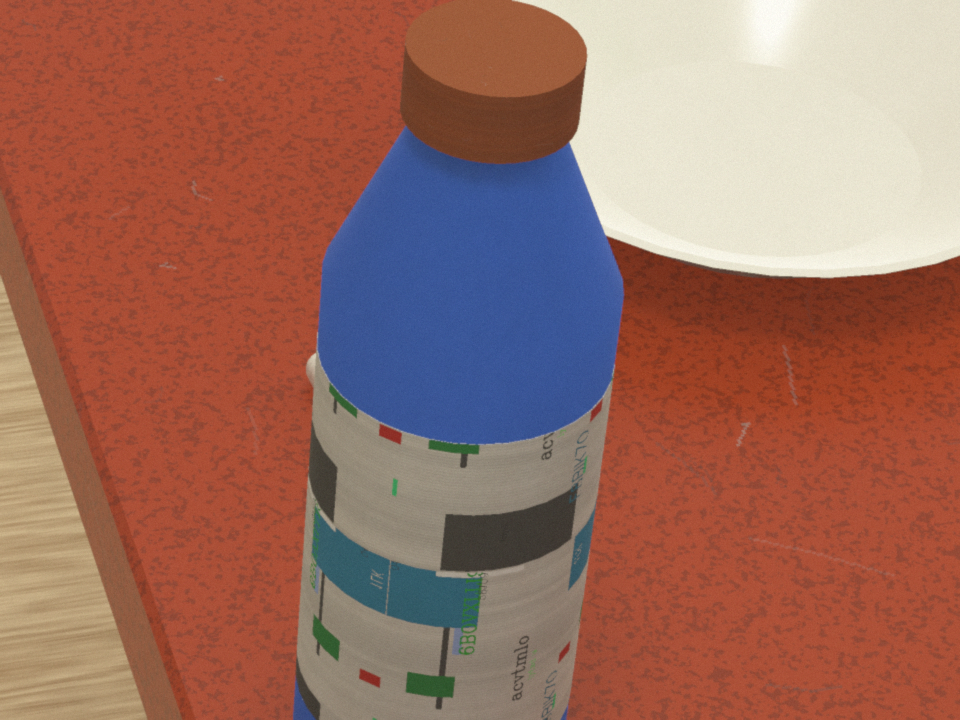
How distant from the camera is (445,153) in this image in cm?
53.8

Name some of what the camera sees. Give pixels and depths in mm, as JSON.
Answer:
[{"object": "bottle", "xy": [461, 390], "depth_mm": 552}]

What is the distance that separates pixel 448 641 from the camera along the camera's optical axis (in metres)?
0.59

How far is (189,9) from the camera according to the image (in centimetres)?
83.4

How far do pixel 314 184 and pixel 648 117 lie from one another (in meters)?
0.09

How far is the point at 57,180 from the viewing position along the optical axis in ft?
2.53

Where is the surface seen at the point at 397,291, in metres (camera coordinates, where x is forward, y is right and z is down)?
(0.550, -0.014, -0.011)

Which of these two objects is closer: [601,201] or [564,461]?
[564,461]

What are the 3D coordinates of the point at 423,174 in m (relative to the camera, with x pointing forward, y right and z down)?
(0.545, -0.009, -0.031)

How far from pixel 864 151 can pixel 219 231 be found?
160mm

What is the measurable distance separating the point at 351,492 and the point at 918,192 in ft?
0.84

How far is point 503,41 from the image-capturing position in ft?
1.78

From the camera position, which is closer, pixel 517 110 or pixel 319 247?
pixel 517 110

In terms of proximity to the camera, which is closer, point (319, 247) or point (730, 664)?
point (730, 664)

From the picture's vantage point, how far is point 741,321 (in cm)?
74.9

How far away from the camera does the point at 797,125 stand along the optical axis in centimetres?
80.7

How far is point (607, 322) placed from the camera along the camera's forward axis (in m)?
0.56

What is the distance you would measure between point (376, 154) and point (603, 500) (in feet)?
0.44
